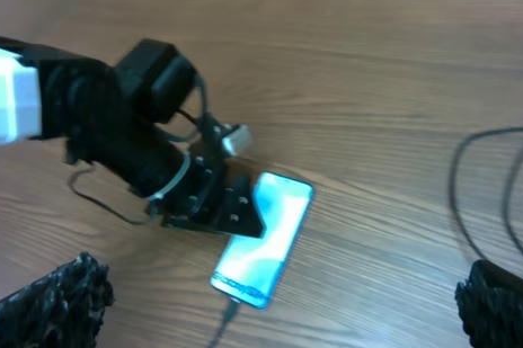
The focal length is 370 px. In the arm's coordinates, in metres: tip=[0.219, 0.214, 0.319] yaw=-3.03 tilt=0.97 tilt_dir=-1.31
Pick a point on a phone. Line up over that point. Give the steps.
Phone: pixel (253, 261)
Spot straight below the gripper: (358, 336)
Error right in the picture: about -0.117 m
Error up in the picture: about 0.079 m
Picture right, in the arm's axes = (cos(yaw), sin(yaw)) = (cos(-3.03), sin(-3.03)) = (-0.994, -0.111)
Picture up, in the arm's axes = (-sin(yaw), cos(yaw)) = (0.111, -0.994)
Move = error right * picture right + error up * picture up = -0.117 * (-0.994, -0.111) + 0.079 * (0.111, -0.994) = (0.125, -0.066) m
New position = tip + move = (0.219, 0.214) + (0.125, -0.066) = (0.344, 0.148) m
Length of the move = sqrt(0.125^2 + (-0.066)^2) = 0.141 m
Lined up already (within 0.02 m)? 0.141 >= 0.02, so no
